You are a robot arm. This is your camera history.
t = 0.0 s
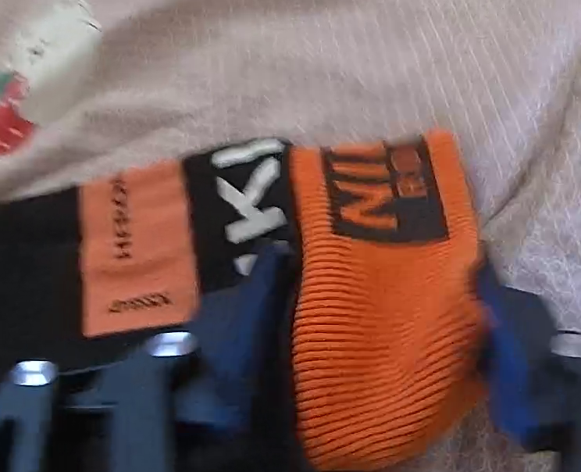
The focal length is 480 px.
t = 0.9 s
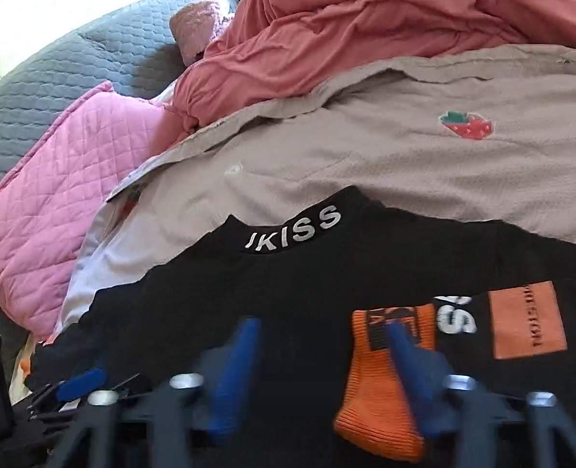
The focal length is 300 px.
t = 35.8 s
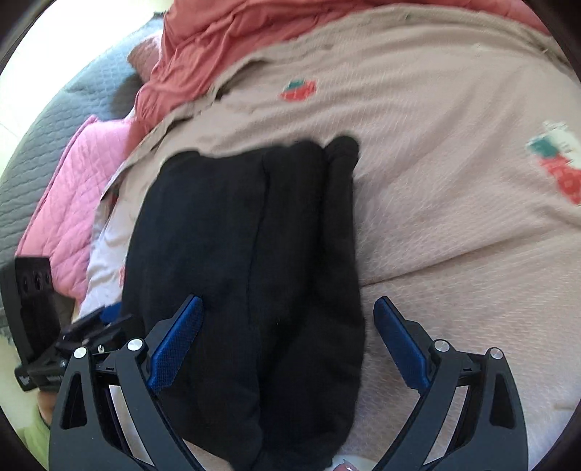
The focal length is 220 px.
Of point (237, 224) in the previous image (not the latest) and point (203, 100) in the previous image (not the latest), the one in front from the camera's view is point (237, 224) in the previous image (not the latest).
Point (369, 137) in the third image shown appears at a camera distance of 0.163 meters.
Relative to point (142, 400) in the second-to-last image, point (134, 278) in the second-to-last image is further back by 0.303 meters.
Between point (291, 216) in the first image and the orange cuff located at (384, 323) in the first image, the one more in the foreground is the orange cuff located at (384, 323) in the first image.
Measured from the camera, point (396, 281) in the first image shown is 0.113 meters away.
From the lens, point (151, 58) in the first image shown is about 0.170 meters away.
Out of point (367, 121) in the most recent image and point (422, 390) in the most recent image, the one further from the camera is point (367, 121) in the most recent image.
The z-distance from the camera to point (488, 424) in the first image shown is 0.104 meters.
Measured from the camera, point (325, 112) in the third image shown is 0.196 meters away.
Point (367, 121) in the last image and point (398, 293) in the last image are 0.148 meters apart.
